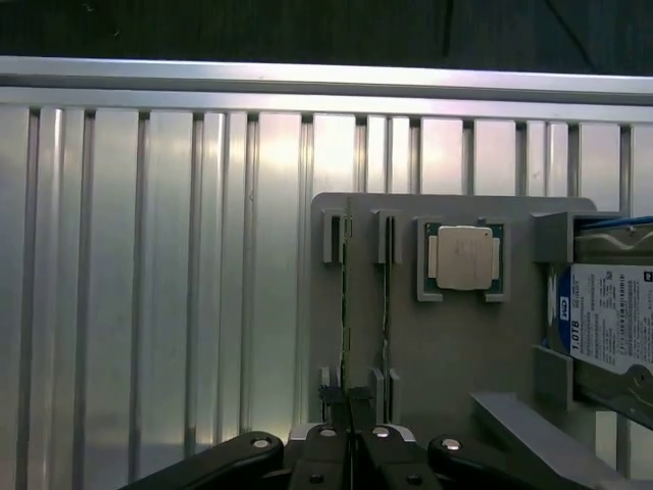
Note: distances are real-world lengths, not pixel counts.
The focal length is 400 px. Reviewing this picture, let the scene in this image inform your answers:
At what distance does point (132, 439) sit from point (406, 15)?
4.171 feet

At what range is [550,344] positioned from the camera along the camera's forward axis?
27.7 centimetres

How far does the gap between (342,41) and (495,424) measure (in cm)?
116.0

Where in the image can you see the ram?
[347, 305]

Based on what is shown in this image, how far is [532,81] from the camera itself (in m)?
0.300

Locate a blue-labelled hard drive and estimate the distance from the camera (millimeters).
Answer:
(612, 326), 219 millimeters

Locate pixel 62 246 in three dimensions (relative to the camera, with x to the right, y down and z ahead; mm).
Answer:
(-191, -2, 289)

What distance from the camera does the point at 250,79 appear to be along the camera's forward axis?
29.3 centimetres

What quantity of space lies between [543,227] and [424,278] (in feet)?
0.295

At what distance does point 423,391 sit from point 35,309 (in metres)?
0.285

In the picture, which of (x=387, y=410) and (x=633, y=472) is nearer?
(x=387, y=410)

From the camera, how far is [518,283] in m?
0.286

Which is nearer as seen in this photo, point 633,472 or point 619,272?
point 619,272

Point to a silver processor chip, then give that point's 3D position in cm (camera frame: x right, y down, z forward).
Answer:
(464, 258), at (9.5, 0.6, 27.3)

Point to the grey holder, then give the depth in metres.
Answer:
[450,346], 0.284 metres

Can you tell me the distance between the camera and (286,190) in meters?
0.294

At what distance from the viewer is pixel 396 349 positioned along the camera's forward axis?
0.283 metres

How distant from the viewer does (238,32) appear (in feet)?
3.786

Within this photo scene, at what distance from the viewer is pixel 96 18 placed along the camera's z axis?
1144 millimetres

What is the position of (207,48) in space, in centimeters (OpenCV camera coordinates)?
(-34.0, -57.9, 114.7)

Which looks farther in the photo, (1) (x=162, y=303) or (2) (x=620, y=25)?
(2) (x=620, y=25)
